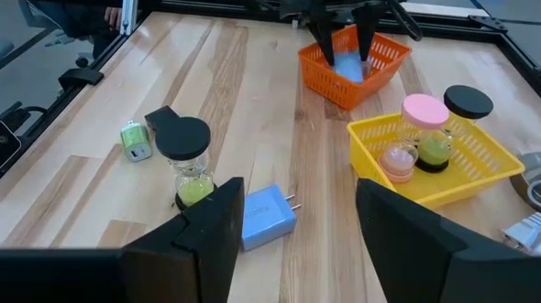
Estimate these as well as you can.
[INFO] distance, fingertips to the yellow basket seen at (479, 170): 13.0 inches.
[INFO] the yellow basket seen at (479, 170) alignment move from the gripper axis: Right 9.1 inches / down 3.9 inches.
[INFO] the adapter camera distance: 18.4 inches.
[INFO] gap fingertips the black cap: 6.6 inches.
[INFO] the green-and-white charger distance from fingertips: 11.2 inches.
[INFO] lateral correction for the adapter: Right.
